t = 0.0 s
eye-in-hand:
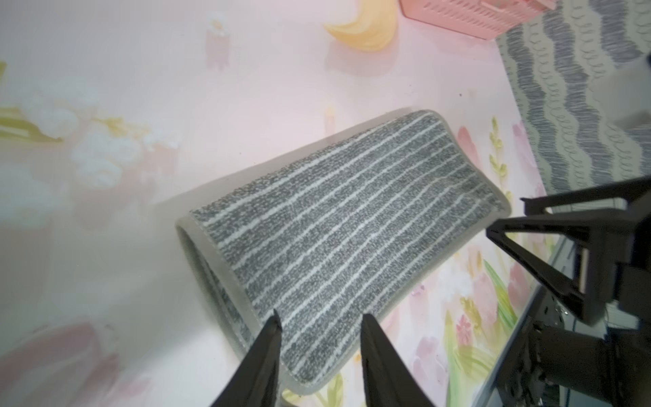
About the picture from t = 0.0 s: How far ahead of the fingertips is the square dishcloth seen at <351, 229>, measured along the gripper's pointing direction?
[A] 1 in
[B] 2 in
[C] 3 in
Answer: [C] 3 in
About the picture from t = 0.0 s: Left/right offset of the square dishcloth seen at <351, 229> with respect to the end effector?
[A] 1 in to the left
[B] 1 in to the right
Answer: [B] 1 in to the right
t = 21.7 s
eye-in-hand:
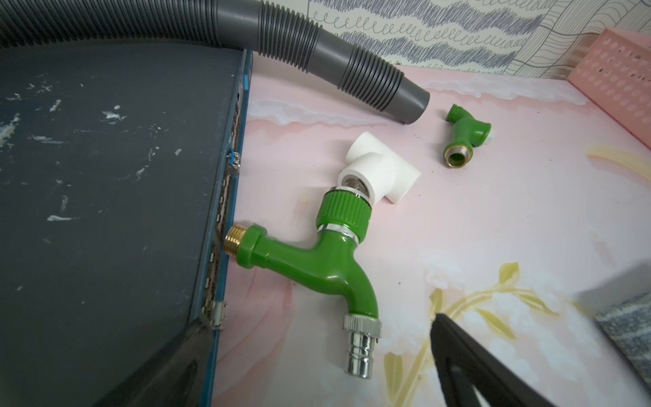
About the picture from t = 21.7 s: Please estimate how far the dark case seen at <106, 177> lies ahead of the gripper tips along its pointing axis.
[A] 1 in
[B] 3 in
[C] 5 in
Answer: [B] 3 in
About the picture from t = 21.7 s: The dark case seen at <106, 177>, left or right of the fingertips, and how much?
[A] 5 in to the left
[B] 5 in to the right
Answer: [A] 5 in to the left
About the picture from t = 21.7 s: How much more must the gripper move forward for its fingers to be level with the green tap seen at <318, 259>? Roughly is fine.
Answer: 2 in
